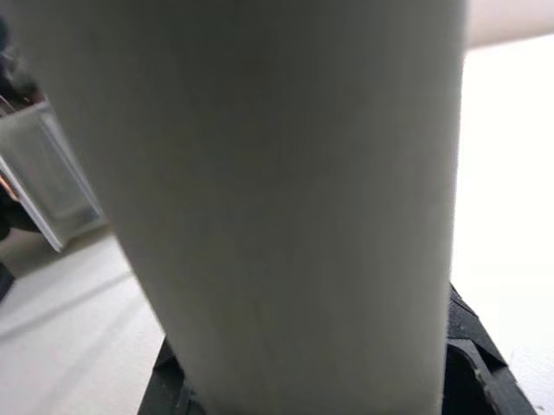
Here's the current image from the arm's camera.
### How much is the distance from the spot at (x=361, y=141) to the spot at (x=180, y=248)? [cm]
About 3.2 cm apart.

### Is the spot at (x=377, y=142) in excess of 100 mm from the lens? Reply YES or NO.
NO

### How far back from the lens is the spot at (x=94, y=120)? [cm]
It's 5.1 cm away.

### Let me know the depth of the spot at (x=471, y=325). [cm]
7.0 cm from the camera.

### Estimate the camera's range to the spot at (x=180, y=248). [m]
The camera is 0.056 m from the spot at (x=180, y=248).

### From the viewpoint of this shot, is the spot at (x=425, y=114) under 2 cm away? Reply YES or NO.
NO

